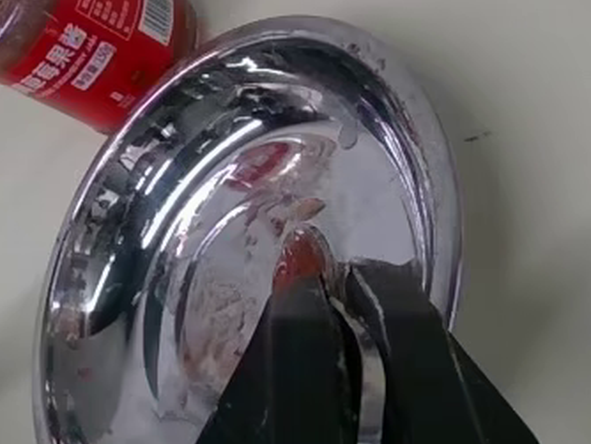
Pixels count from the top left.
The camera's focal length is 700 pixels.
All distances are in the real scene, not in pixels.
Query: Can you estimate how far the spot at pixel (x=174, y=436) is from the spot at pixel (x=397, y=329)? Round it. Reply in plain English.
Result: The distance of the spot at pixel (x=397, y=329) from the spot at pixel (x=174, y=436) is about 13 centimeters.
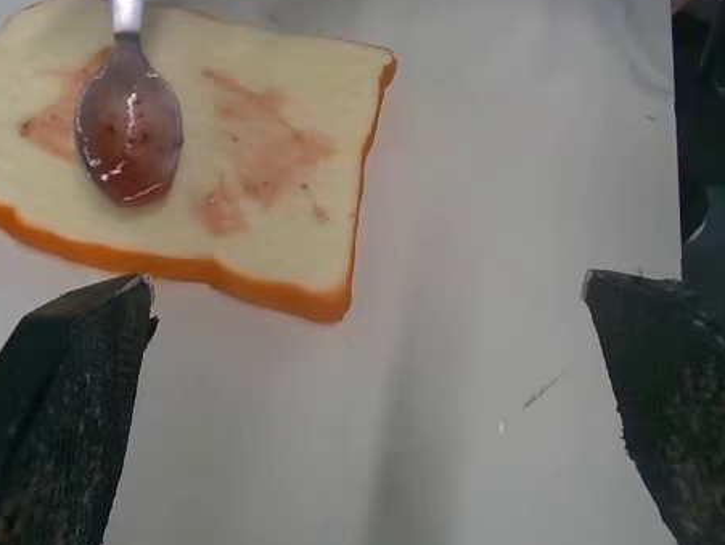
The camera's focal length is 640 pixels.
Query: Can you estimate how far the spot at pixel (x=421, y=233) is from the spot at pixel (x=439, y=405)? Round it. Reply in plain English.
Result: The distance of the spot at pixel (x=439, y=405) from the spot at pixel (x=421, y=233) is about 6 centimeters.
